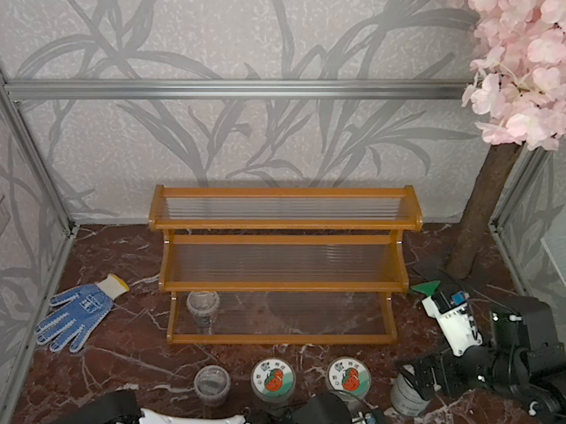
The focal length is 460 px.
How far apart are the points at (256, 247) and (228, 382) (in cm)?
40.9
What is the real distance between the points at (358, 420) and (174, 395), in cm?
40.2
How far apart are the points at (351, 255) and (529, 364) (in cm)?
66.0
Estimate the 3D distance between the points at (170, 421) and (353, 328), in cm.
60.1
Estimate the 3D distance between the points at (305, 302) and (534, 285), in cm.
58.6
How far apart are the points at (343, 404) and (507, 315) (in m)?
0.257
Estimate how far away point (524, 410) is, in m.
0.524
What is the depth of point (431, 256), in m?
1.163
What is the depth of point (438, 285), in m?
1.057
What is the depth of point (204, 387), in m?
0.875
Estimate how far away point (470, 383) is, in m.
0.621
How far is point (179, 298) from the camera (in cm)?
101.1
